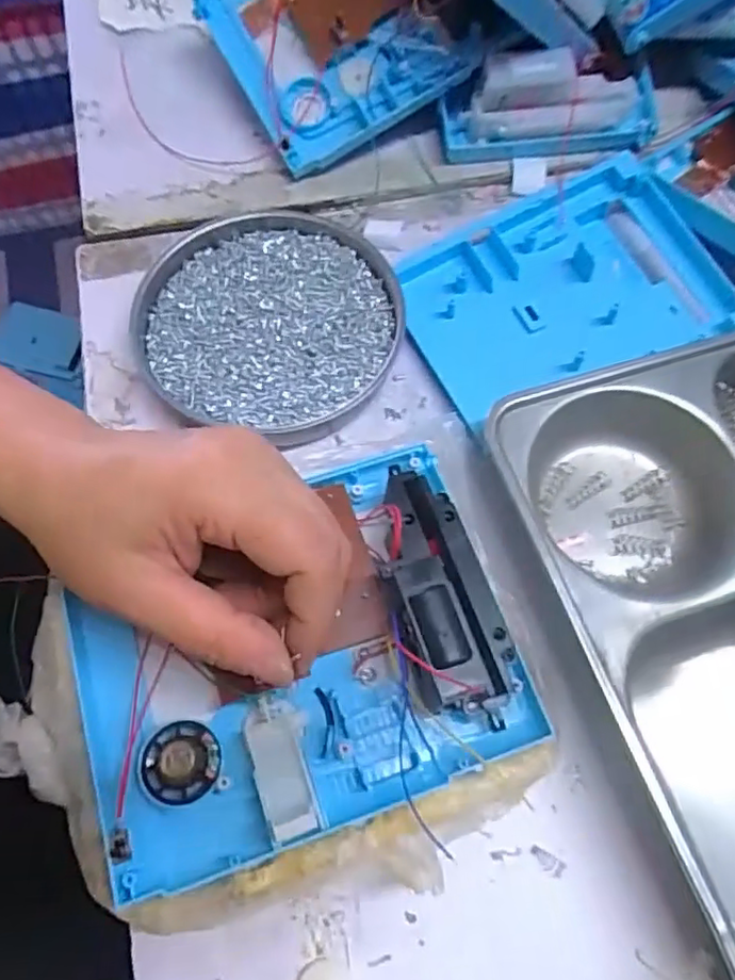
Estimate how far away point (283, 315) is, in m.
0.347
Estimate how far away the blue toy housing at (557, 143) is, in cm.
39.6
